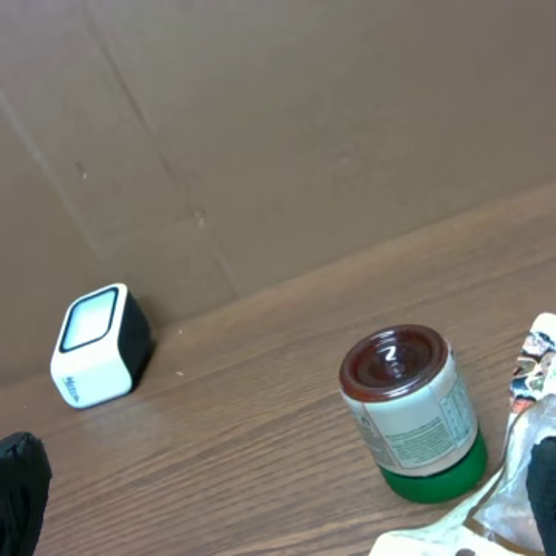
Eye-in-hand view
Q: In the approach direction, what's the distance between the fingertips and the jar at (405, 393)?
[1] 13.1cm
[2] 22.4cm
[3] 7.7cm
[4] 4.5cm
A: 1
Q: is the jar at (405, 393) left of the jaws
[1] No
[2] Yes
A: 1
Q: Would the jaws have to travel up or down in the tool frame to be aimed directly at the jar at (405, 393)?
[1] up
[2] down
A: 2
